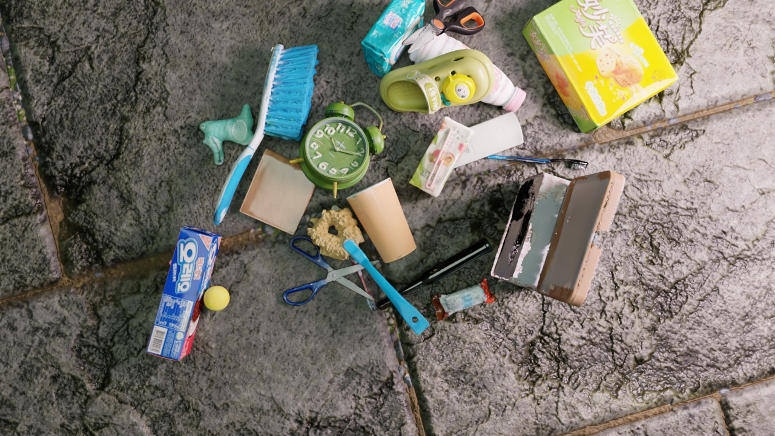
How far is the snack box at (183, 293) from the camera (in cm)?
88.9
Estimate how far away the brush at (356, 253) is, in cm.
86.9
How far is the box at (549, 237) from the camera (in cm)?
80.9
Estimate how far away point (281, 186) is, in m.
0.907
